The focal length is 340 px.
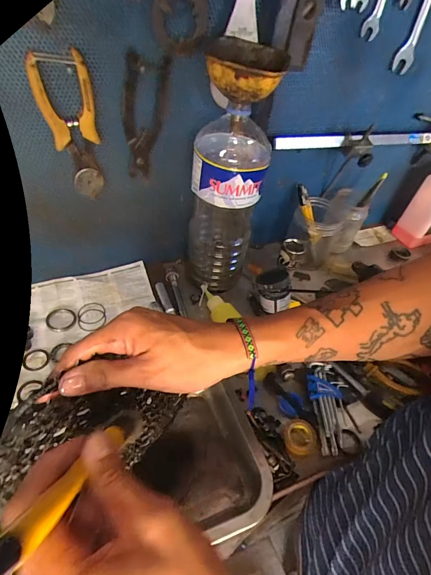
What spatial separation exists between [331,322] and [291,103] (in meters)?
0.39

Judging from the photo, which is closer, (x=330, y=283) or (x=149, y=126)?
(x=149, y=126)

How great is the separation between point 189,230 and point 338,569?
0.49 meters

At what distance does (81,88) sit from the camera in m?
0.38

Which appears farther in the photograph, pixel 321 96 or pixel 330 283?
pixel 330 283

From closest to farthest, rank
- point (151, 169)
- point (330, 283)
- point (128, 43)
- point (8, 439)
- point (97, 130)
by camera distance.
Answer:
point (8, 439) → point (128, 43) → point (97, 130) → point (151, 169) → point (330, 283)

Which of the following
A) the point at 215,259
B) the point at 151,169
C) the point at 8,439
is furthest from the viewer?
the point at 215,259

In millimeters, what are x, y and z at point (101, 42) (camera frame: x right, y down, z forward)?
(-134, -288, 397)

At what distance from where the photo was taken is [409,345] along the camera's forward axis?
0.29 meters

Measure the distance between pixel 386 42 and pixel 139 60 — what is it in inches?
15.31

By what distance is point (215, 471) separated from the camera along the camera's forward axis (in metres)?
0.39

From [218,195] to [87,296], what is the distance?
27.6 centimetres

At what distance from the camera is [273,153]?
0.54 meters

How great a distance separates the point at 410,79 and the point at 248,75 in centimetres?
41.1

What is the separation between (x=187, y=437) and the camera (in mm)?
417

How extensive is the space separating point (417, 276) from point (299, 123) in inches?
14.84

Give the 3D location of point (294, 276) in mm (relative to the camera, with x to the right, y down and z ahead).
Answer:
(158, -22, 669)

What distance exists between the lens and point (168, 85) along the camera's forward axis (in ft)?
1.41

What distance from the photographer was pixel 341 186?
0.68m

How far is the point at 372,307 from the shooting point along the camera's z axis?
0.28 m

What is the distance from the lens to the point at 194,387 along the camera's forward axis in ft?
0.88

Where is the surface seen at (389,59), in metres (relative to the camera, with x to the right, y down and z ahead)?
(0.279, -0.366, 0.541)
